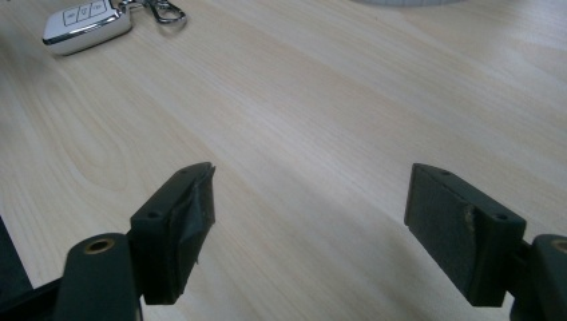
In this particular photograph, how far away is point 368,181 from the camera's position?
0.140 metres

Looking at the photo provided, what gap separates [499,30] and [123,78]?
0.781 ft

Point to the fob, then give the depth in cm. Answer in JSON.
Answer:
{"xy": [83, 26], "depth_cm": 21.5}

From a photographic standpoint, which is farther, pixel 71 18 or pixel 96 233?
pixel 71 18

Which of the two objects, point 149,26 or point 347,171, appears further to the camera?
point 149,26

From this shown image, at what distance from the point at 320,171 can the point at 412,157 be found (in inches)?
1.78

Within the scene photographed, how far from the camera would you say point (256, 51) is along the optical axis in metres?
0.190

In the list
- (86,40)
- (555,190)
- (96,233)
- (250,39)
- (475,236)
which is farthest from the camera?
(86,40)

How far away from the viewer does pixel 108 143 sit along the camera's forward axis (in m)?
0.182

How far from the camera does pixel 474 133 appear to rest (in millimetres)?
140

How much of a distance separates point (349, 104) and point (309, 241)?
77 mm

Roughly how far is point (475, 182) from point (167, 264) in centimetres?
13.1

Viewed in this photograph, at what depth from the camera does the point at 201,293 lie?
0.134m

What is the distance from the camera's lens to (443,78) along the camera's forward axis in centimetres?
15.6

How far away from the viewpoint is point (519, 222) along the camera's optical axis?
0.063m

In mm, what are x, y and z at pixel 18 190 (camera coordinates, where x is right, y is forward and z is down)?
(-165, 180, 19)

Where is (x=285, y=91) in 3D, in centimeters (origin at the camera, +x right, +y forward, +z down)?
(0.1, 17.2, -4.1)

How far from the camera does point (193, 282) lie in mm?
136
